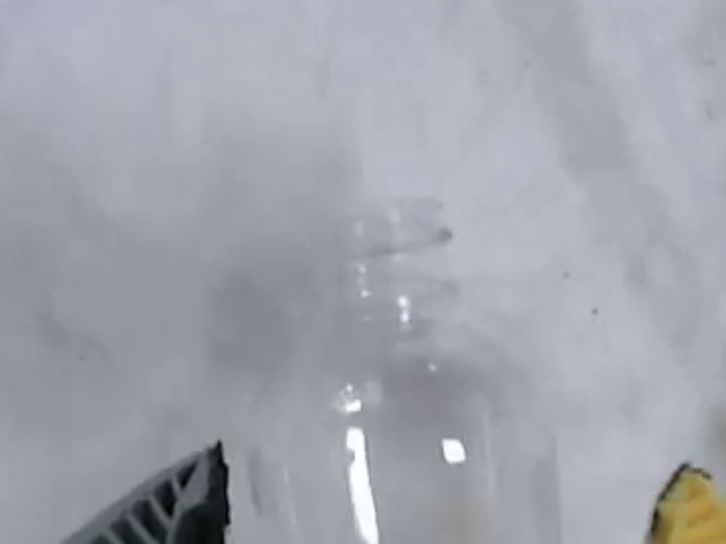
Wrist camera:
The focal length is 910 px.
In this image, is the spot at pixel <339, 442> over 8 cm away from the camera?
yes
For this image, determine the depth of the spot at pixel <380, 432>. Report lengths in cm.
14.6
Along the viewing direction, how far away is the spot at pixel <234, 71> (cm)?
13.6
How far off is the spot at pixel <313, 319> from whoever took this picture (cm)?
14.2
Let me know the depth of the spot at pixel <432, 367>. Report lengths in cm.
14.4
